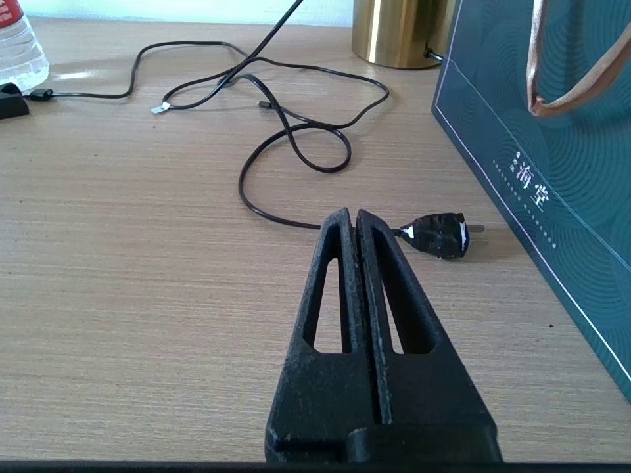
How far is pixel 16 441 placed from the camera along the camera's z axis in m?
0.21

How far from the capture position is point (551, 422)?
0.742 feet

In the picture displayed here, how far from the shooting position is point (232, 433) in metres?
0.22

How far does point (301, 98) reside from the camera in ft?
1.45

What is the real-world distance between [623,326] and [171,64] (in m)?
0.49

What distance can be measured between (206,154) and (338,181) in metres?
0.12

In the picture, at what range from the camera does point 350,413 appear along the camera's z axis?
71 mm

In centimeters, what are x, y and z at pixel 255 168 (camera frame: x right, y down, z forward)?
(-5.1, -5.8, 36.3)

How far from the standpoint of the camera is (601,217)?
23.6 centimetres

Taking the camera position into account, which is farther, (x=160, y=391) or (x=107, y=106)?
(x=107, y=106)

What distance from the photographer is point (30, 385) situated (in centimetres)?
23.4

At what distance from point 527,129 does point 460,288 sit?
0.384ft

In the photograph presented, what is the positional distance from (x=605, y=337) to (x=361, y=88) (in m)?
0.33

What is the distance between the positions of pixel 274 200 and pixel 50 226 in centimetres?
16.8

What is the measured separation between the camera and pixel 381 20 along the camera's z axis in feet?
1.51

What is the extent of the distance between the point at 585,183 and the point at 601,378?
0.11m

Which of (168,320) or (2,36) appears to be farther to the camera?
(2,36)

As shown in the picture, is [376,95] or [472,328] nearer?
[472,328]

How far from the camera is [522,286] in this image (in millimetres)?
287

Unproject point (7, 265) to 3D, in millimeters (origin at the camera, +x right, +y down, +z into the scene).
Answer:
(-212, 20, 290)

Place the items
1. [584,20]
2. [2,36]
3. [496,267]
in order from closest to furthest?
[584,20] → [496,267] → [2,36]

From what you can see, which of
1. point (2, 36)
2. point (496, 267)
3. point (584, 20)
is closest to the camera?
point (584, 20)

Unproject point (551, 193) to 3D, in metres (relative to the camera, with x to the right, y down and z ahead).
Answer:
(0.154, -0.028, 0.273)
